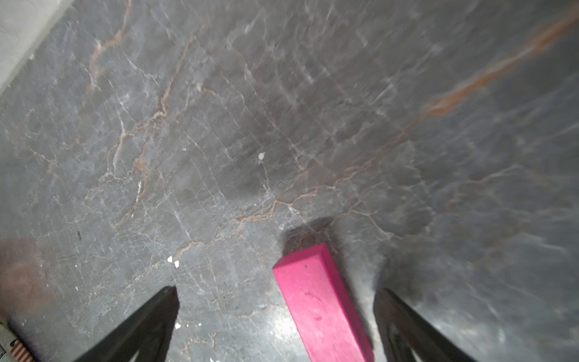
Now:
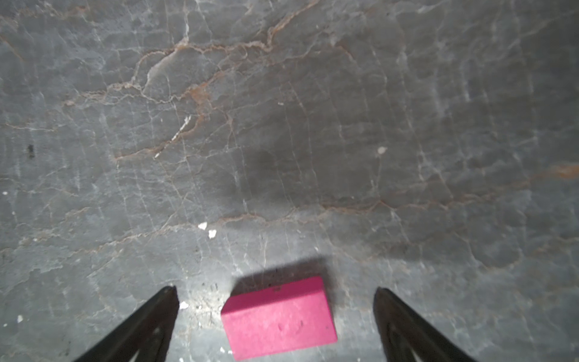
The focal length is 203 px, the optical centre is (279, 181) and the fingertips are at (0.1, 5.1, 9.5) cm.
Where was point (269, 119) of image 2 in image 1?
[181, 164]
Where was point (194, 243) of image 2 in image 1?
[169, 274]
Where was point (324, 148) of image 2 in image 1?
[221, 171]
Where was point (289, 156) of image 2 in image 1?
[202, 187]
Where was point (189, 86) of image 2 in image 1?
[134, 161]
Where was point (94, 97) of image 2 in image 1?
[95, 189]
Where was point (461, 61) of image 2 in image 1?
[293, 52]
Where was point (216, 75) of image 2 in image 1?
[144, 147]
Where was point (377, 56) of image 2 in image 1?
[230, 82]
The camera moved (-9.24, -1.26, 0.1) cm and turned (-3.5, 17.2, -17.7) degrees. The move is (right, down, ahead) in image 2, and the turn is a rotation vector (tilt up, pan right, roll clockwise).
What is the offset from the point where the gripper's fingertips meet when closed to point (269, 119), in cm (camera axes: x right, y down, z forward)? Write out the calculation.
In image 1: (181, 164)
Lens distortion: small
Without the rotation = (181, 164) rotated by (3.5, -17.2, 17.7) degrees = (105, 99)
Shift in x = 105 − 269 = -164 px
Pixels from centre = 105 − 279 = -174 px
Depth = (focal length × move right − pixels from centre × move ahead) / shift = (203 × (-9.24) − (-174) × 0.1) / (-164) = (-1875.72 − (-17.4)) / (-164) = -1858.32 / (-164) = 11.3 cm
Right of the camera ≈ -0.5 cm
Down from the camera ≈ -3.2 cm
Offset = (right, down, depth) − fingertips = (-0.5, -3.2, 11.3) − (0.1, 5.1, 9.5) = (-0.6, -8.3, 1.8) cm
Between the fingers? no
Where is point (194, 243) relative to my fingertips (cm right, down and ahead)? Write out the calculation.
In image 1: (169, 274)
Lens distortion: small
Without the rotation = (169, 274) rotated by (3.5, -17.2, 17.7) degrees = (46, 225)
Shift in x = 46 − 194 = -148 px
Pixels from centre = 46 − 279 = -233 px
Depth = (focal length × move right − pixels from centre × move ahead) / shift = (203 × (-9.24) − (-233) × 0.1) / (-148) = (-1875.72 − (-23.3)) / (-148) = -1852.42 / (-148) = 12.5 cm
Right of the camera ≈ -5.2 cm
Down from the camera ≈ 3.6 cm
Offset = (right, down, depth) − fingertips = (-5.2, 3.6, 12.5) − (0.1, 5.1, 9.5) = (-5.3, -1.5, 3.0) cm
Between the fingers? no
